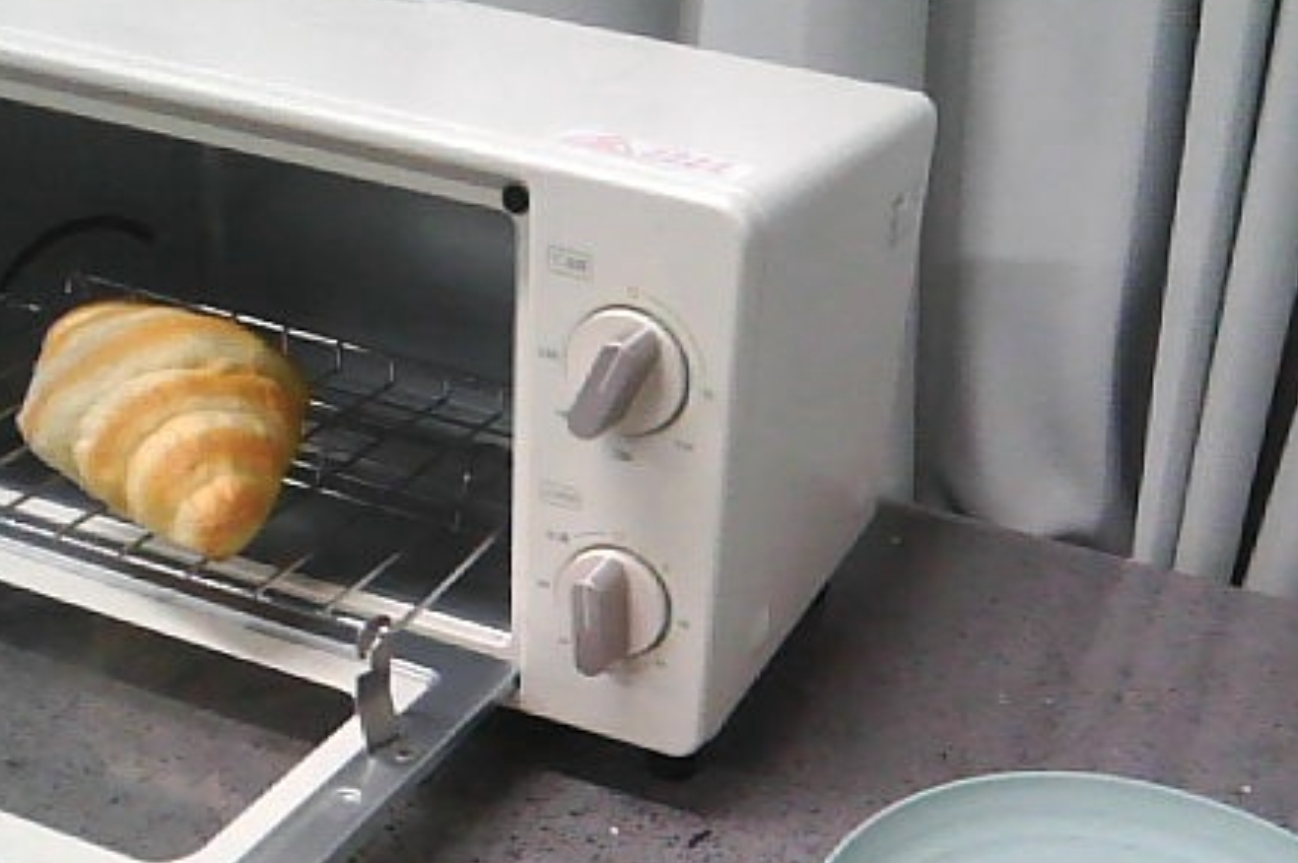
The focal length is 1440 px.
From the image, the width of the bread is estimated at 3.5 inches.
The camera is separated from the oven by 16.1 inches.
